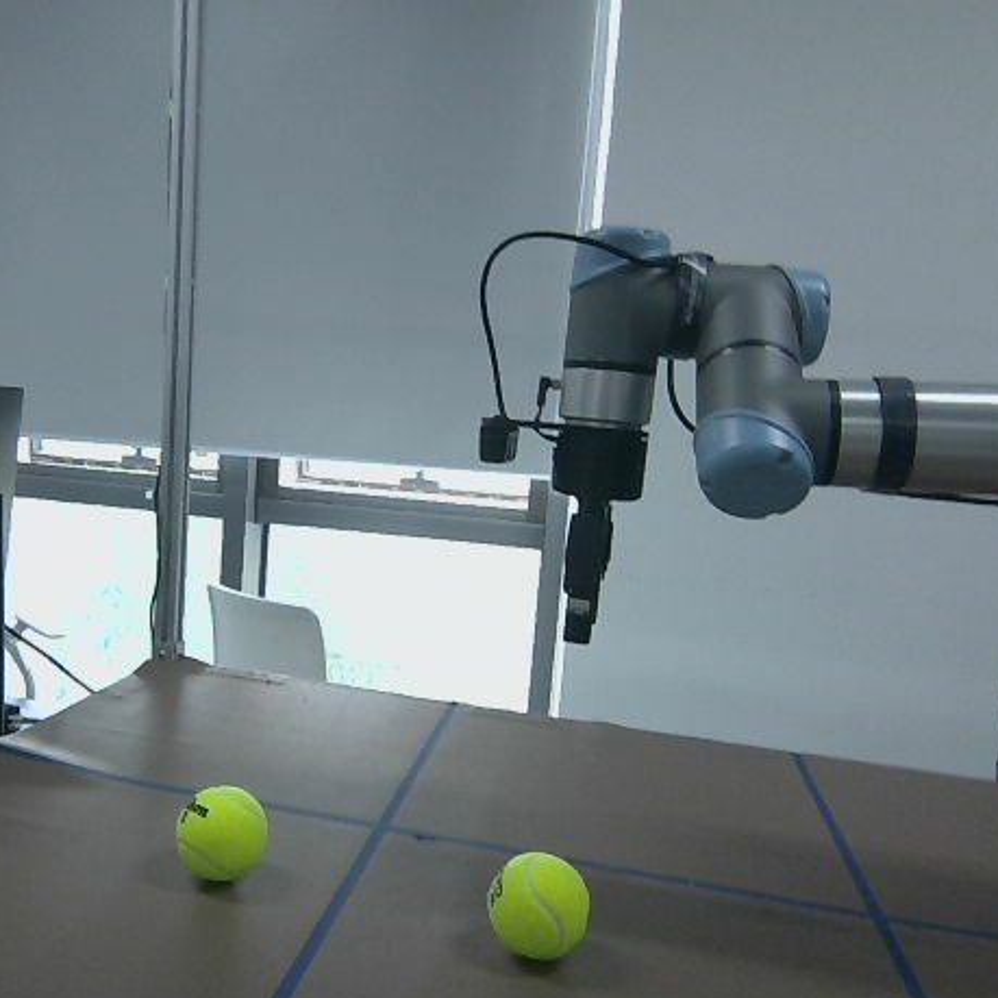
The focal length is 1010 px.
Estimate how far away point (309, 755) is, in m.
1.021
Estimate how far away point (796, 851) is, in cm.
89.1
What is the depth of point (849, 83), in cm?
209.7
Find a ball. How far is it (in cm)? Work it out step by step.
Pixel: (535, 901)
Edge pixels: (538, 853), (538, 959)
Size in pixels = 959 − 853 = 106 px
Real size ≈ 6.6 cm
Distance from the camera = focal length × real size / size in pixels = 1010 × 6.6 / 106 = 62.9 cm
